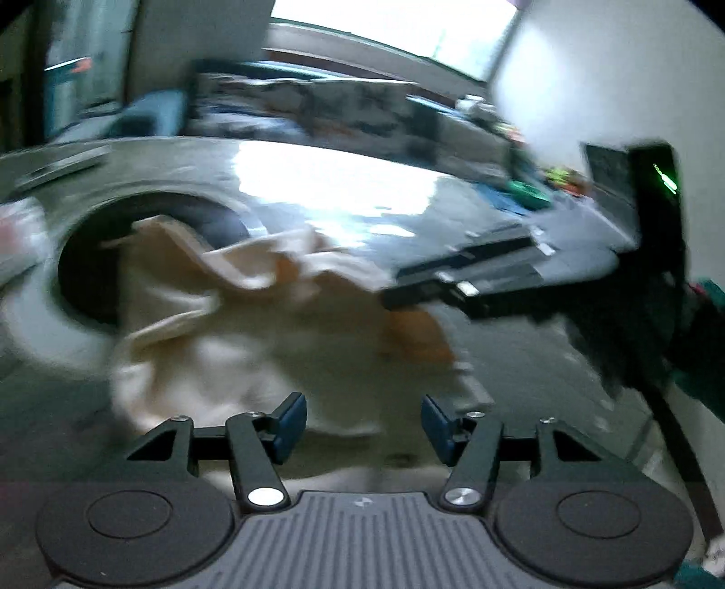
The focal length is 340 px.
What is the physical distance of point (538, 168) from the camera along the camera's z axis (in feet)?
6.739

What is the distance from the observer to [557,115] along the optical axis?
1.890 m

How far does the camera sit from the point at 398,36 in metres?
2.030

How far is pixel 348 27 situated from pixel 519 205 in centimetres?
189.8

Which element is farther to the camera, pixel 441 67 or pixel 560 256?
pixel 441 67

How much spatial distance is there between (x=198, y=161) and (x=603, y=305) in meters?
0.524

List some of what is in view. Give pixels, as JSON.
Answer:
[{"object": "green light", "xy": [669, 182]}, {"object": "garment", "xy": [281, 344]}]

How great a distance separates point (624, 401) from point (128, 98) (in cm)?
237.5

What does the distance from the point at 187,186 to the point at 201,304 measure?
9.64 inches

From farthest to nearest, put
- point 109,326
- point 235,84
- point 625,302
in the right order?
point 235,84 > point 109,326 > point 625,302

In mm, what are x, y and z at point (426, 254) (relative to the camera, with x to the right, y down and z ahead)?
(79, -78, 416)

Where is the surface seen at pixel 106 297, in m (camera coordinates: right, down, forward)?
(-0.219, -0.016, 0.225)

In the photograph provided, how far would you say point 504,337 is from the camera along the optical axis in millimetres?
346

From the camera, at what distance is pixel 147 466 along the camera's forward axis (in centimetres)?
6.2

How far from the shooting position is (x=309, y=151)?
56.3cm

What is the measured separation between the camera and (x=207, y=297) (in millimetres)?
228

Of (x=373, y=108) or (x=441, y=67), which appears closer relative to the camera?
(x=373, y=108)

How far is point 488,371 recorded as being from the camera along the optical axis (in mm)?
301
